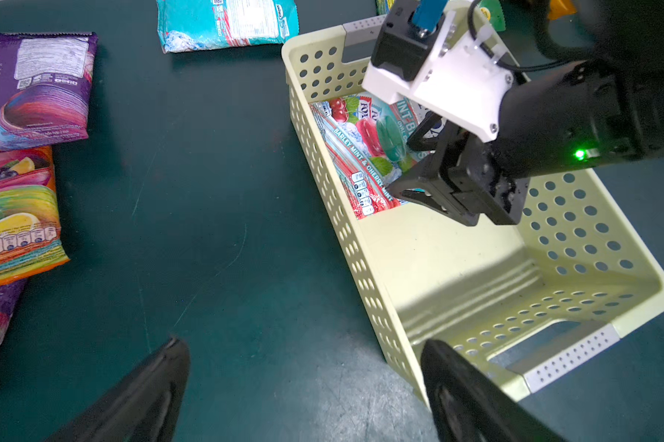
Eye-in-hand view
If someone looks at this photo as it is, which side, right or left, should they search for the basket seen at (473, 287)?

right

After spinning the image half a turn, is the purple bag seen at (22, 76) on the right-hand side?

yes

